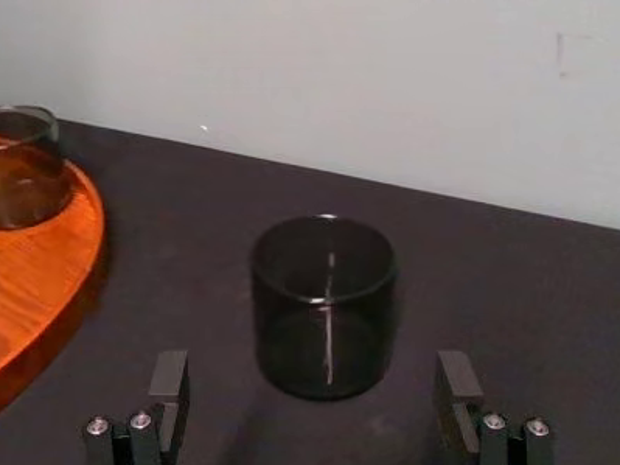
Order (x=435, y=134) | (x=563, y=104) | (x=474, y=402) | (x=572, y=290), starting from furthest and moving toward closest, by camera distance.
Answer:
1. (x=435, y=134)
2. (x=563, y=104)
3. (x=572, y=290)
4. (x=474, y=402)

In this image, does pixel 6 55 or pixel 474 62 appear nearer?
pixel 474 62

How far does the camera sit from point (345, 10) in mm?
410

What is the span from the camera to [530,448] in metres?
0.151

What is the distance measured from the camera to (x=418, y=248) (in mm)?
388

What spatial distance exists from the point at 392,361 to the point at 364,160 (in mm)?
199

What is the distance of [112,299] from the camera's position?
0.344m

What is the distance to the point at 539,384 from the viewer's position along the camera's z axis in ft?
0.960

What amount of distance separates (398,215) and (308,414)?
0.181 metres

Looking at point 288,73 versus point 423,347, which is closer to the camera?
point 423,347

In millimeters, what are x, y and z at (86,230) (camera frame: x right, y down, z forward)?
(-146, -1, 396)

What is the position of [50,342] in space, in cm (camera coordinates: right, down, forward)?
(-12.6, 5.3, 29.7)

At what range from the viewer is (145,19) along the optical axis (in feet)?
1.571

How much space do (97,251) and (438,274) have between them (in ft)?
0.653

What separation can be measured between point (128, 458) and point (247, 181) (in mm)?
324

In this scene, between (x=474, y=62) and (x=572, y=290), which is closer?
(x=572, y=290)

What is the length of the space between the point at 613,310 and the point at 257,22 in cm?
30.1

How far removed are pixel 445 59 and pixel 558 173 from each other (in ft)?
0.352

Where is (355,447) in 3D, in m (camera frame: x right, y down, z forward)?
(0.019, 0.089, 0.263)

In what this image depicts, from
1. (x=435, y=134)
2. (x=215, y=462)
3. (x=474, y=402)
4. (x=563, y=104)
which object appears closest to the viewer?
(x=474, y=402)

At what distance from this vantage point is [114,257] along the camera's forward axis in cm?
37.9

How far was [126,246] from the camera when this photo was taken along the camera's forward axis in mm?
389

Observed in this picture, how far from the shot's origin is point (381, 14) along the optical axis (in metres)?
0.403
